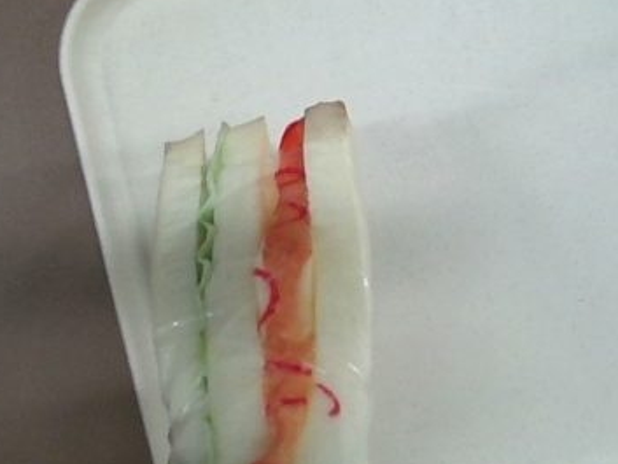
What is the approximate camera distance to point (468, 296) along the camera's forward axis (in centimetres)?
24.5

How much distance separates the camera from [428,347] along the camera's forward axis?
0.248 m

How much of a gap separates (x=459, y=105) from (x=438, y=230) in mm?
44

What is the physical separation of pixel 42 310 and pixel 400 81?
0.156 metres

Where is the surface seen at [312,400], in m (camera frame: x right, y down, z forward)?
(0.001, 0.034, 0.138)

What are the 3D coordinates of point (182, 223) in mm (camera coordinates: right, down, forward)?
(-32, -2, 174)

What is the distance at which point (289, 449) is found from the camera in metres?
0.131

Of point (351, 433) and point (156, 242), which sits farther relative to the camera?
point (156, 242)

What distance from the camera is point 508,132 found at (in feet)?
0.780

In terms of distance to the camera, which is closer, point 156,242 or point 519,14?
point 156,242

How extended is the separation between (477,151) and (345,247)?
0.098 m

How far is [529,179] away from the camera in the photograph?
0.239m

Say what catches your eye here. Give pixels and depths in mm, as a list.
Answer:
- sandwich (259, 358): 145 mm

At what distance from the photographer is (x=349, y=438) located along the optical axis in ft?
0.444

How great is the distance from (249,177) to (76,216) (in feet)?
0.325

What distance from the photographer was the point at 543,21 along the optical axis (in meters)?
0.233

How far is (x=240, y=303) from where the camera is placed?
0.506 feet

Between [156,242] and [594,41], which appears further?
[594,41]
